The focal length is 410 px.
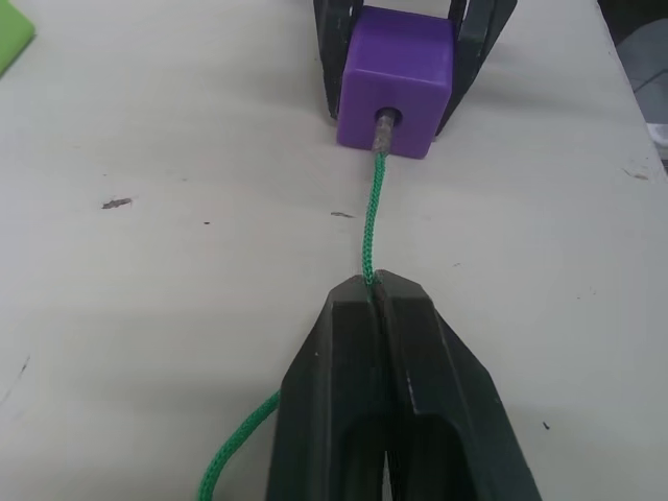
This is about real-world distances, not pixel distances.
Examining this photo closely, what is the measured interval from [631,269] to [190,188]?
0.400ft

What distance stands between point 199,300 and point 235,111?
0.066 m

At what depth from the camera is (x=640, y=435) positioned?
8.8cm

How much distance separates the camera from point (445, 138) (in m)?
0.130

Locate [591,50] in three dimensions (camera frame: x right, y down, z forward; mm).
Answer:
(102, -79, 161)

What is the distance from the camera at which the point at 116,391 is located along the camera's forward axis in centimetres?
8.5

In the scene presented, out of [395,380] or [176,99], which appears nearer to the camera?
[395,380]

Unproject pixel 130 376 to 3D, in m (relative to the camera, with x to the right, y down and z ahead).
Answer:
(-0.044, 0.027, 0.087)

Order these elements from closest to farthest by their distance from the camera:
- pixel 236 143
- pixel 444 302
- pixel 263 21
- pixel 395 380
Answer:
pixel 395 380 < pixel 444 302 < pixel 236 143 < pixel 263 21

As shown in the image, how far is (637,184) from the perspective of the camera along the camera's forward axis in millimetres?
126

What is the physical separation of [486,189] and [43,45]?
159mm

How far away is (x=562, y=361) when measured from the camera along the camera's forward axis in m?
0.095

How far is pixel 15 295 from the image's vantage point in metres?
0.095

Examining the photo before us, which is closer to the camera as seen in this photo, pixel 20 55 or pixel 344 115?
pixel 344 115

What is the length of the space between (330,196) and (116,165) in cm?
6.2

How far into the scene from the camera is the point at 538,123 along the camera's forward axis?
0.137 meters

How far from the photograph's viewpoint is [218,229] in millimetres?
108

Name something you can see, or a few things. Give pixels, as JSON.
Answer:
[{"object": "lace", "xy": [371, 224]}]
